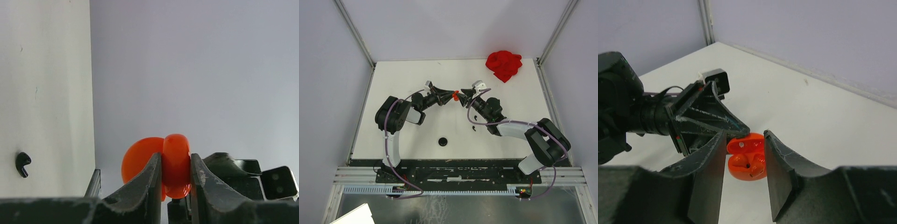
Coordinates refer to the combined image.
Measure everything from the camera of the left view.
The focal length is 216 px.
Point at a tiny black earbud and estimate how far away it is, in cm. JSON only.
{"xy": [22, 163], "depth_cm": 24.1}
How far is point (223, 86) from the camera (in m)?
0.771
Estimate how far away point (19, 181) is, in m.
0.244
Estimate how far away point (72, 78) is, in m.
0.441
